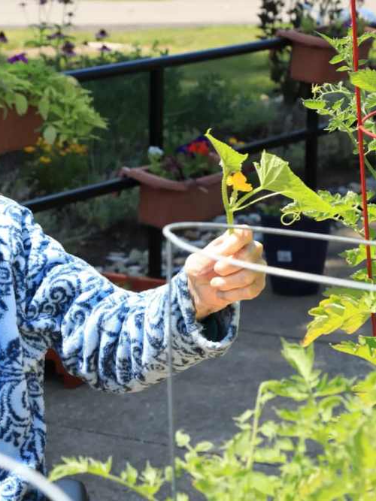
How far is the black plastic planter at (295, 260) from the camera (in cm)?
475.4
